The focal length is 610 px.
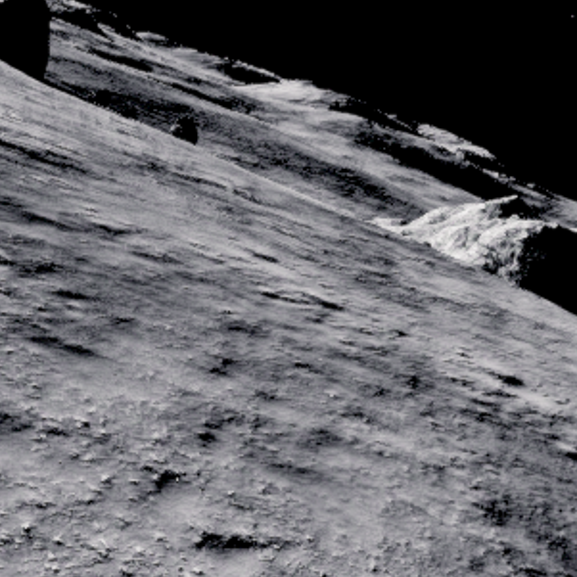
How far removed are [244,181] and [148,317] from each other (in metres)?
21.5

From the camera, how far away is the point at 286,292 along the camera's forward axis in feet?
58.4

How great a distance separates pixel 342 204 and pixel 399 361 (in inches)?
2449

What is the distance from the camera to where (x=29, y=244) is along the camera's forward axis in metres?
12.5

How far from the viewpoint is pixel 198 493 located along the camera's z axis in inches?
312

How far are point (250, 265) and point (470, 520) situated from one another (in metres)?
9.83

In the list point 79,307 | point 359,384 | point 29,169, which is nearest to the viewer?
point 79,307

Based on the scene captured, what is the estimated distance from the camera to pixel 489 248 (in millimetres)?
43357

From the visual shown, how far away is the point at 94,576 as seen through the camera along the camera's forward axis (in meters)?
5.99

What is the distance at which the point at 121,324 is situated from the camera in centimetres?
1111

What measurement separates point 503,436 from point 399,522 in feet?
20.2

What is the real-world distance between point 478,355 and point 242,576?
48.5 ft

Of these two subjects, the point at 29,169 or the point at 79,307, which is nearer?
the point at 79,307

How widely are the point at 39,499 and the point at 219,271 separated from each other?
423 inches

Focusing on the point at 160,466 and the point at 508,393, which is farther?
the point at 508,393

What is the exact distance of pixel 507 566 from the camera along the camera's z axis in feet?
33.0

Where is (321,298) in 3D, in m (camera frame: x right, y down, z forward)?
(0.81, 0.22, 18.80)

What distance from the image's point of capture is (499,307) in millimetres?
29063

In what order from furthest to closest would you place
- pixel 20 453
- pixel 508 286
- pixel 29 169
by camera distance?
pixel 508 286 > pixel 29 169 > pixel 20 453

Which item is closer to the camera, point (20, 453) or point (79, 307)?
point (20, 453)

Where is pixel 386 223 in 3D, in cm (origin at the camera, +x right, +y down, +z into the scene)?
(798, -586, 5575)

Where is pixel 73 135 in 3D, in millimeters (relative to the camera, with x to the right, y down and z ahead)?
(-9427, -6753, 25260)

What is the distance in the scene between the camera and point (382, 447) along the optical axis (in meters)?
11.7
